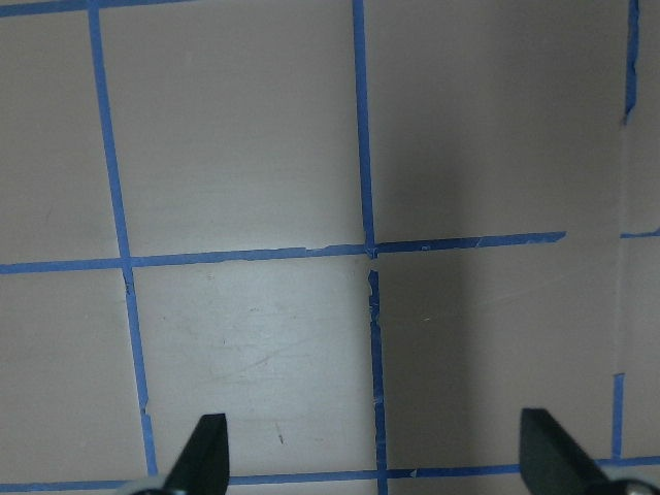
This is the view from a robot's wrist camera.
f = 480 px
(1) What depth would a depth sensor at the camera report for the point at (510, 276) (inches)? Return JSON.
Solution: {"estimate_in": 18.3}
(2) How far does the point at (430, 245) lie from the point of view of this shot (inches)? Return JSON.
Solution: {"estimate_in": 18.2}
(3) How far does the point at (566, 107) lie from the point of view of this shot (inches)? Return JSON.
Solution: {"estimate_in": 17.2}
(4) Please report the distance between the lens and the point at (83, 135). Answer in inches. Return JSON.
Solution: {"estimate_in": 17.8}
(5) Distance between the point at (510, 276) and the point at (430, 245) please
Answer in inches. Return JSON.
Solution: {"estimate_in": 3.3}
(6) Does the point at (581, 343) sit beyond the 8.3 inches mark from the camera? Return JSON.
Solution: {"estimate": true}
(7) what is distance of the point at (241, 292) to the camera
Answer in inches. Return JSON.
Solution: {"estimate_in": 18.6}
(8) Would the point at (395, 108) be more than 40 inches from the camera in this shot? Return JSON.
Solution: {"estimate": false}
